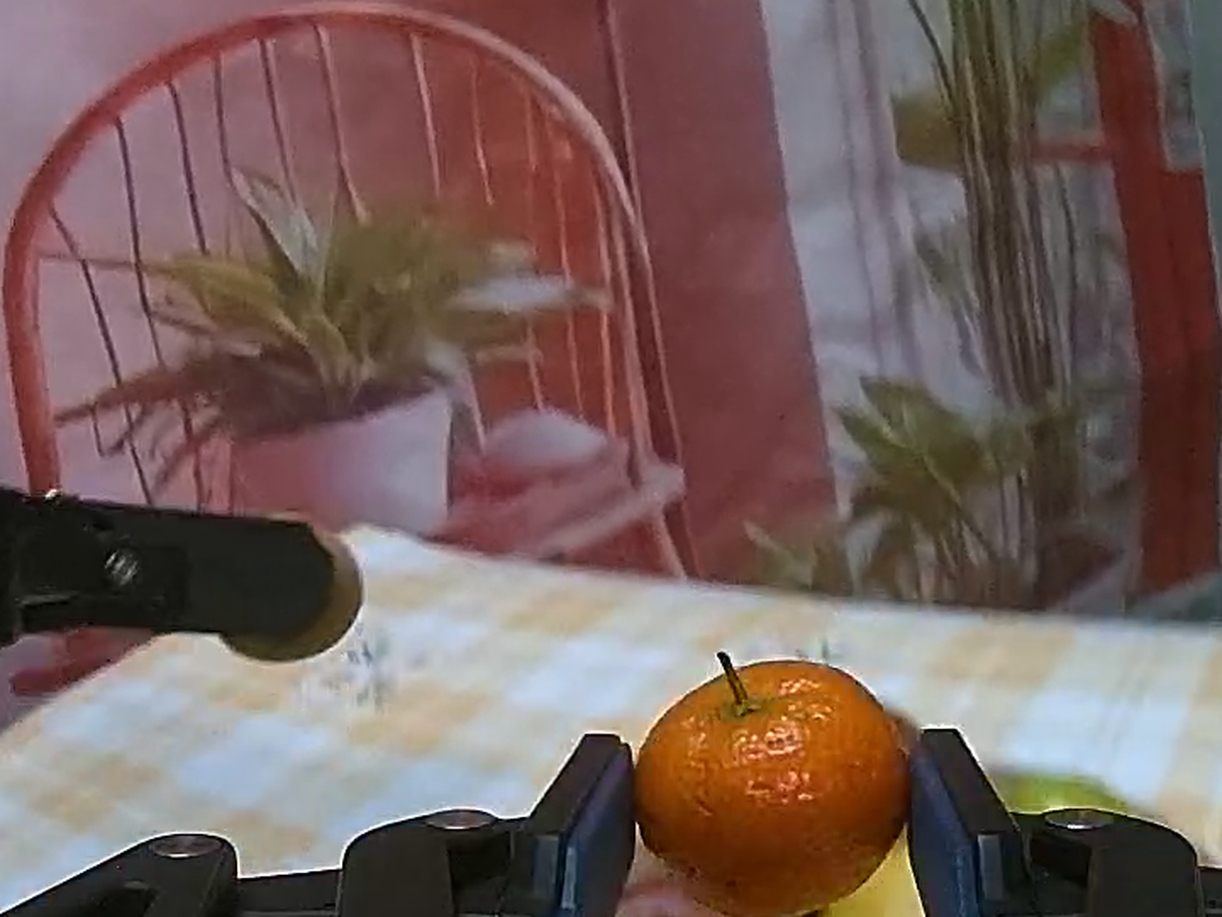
Hey, how wide's the tangerine @ 766,785? [cm]
Answer:
about 2.9 cm
Depth of the tangerine @ 766,785 from the viewer? [cm]
Answer:
about 13.2 cm
